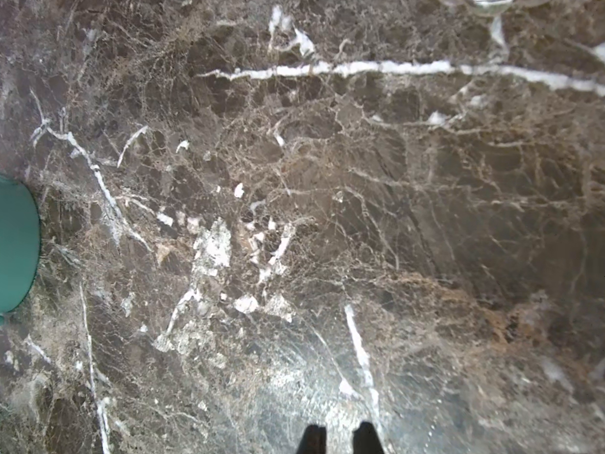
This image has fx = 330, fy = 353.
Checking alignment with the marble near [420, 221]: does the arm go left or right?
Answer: Right, that's it.
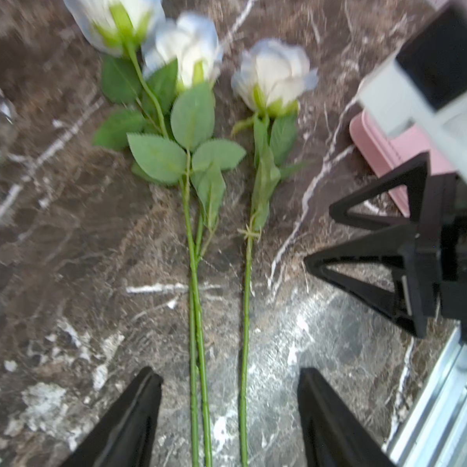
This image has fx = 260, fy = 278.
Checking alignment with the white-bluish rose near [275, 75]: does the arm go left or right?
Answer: Right, that's it.
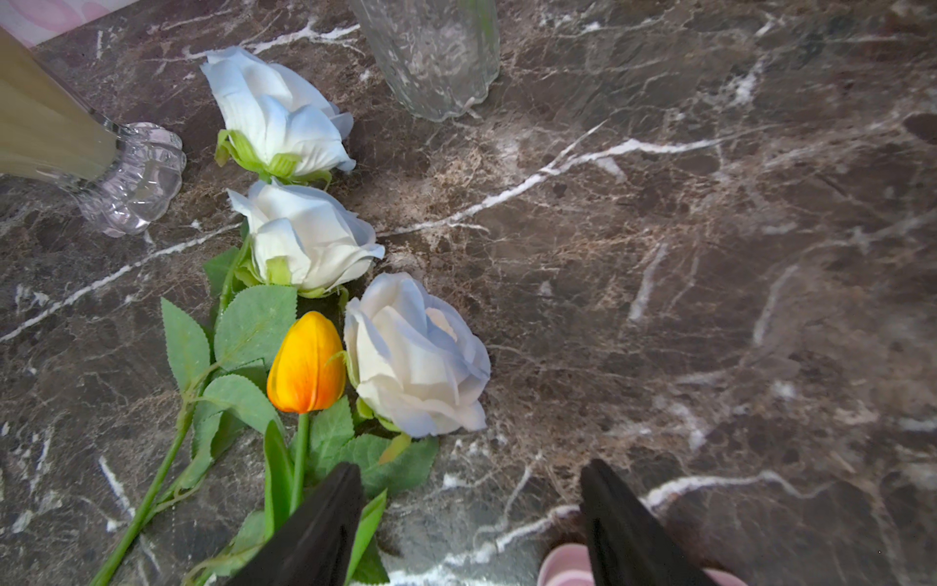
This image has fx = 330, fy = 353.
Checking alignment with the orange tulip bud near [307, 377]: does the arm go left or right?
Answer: Left, that's it.
